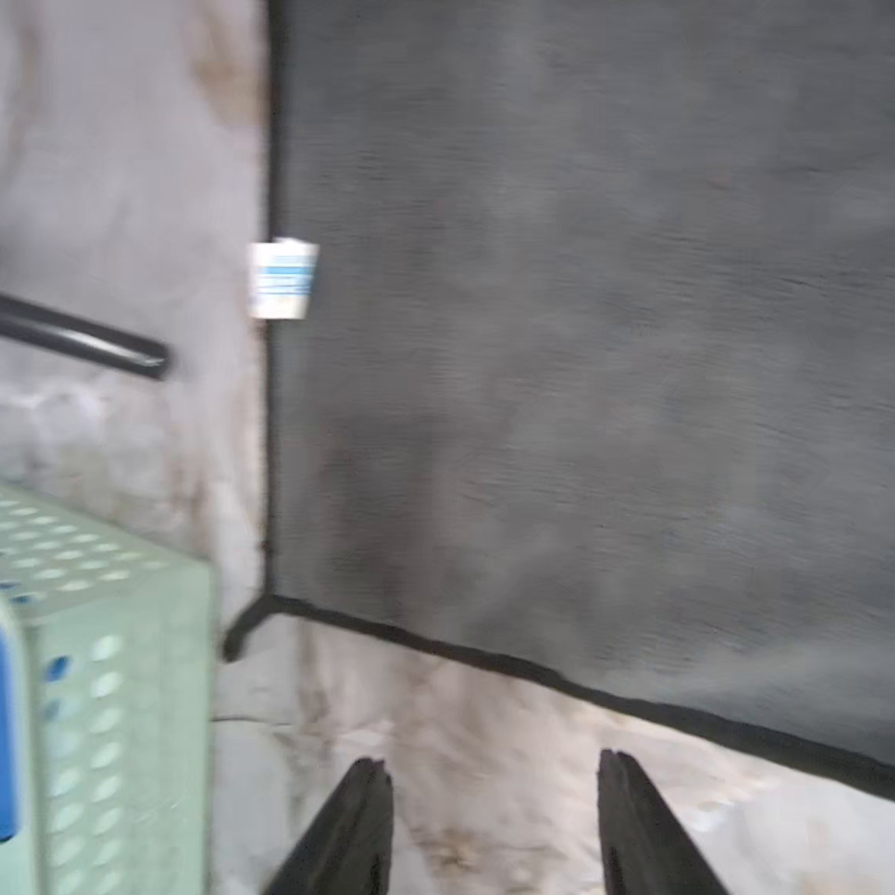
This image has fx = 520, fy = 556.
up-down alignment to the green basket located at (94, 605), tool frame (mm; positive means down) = 33
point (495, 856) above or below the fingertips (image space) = below
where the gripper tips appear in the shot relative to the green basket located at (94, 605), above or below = below
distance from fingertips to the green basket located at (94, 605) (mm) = 170
